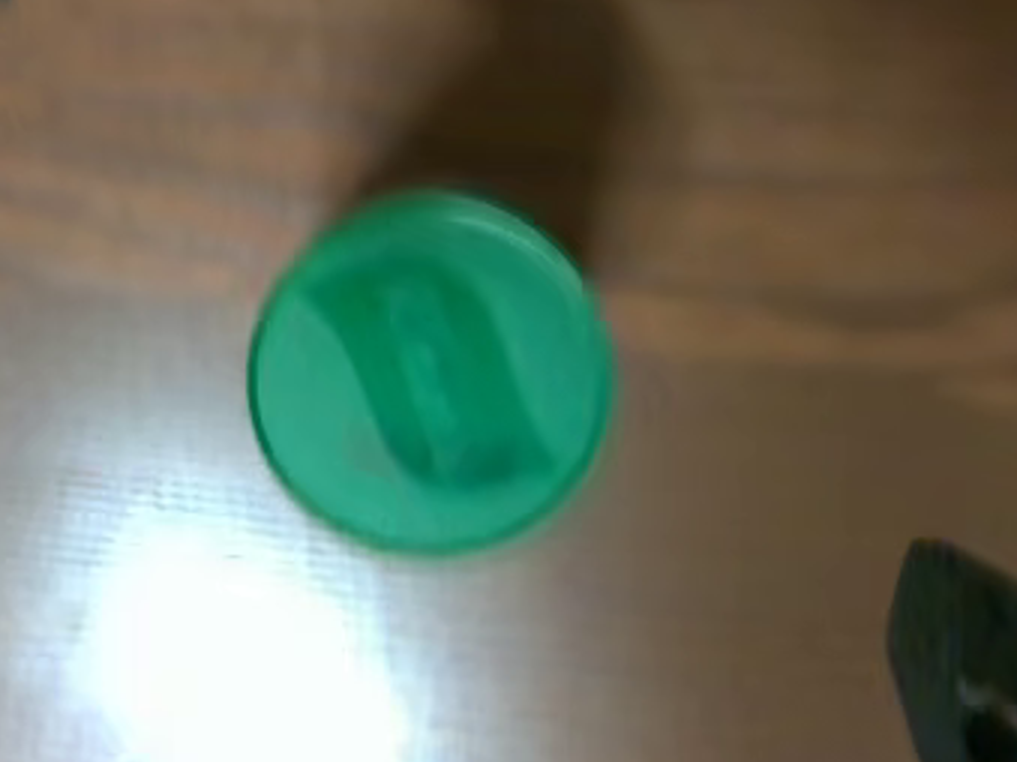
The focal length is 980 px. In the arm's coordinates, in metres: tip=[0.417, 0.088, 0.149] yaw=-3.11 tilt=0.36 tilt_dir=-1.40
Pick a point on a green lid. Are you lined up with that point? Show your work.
Green lid: at (433, 343)
Going straight down, the gripper lands at: (404, 443)
Gap right in the image ≈ 0.005 m
Gap up in the image ≈ 0.018 m
Image right, in the arm's axes = (cos(yaw), sin(yaw)) = (cos(-3.11), sin(-3.11)) = (-1.000, -0.032)
Image up, in the arm's axes = (-sin(yaw), cos(yaw)) = (0.032, -1.000)
Move = gap right × image right + gap up × image up = 0.005 × (-1.000, -0.032) + 0.018 × (0.032, -1.000) = (-0.004, -0.018) m
Target = tip + move = (0.417, 0.088) + (-0.004, -0.018) = (0.413, 0.070) m
Distance to move = √((-0.004)² + (-0.018)²) = 0.018 m
Lined up (within 0.02 m)? 0.018 < 0.02, so yes
